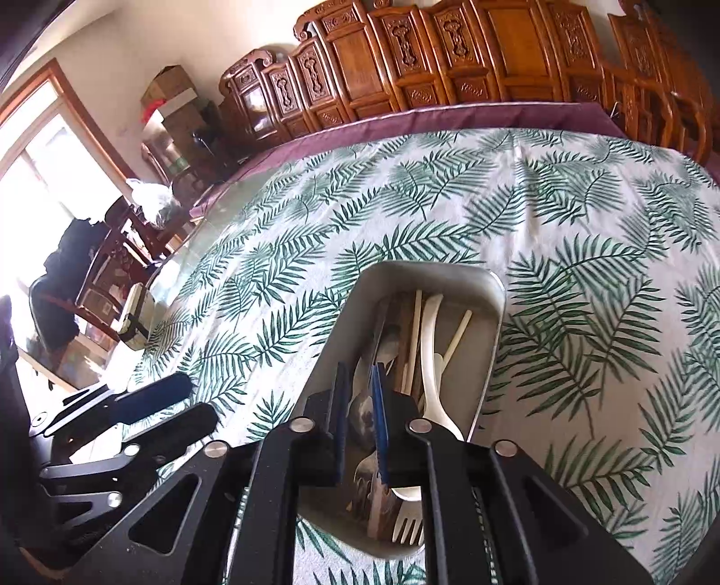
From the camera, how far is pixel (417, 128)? ~30.8 inches
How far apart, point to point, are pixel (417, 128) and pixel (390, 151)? ~17.0 inches
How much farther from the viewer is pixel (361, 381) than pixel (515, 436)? ~2.7 inches
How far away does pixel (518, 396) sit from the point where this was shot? ~7.0 inches
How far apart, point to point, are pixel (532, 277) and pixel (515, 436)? ~5.7 inches
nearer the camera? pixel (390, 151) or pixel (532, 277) Pixel (532, 277)
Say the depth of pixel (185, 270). ~22.5 inches
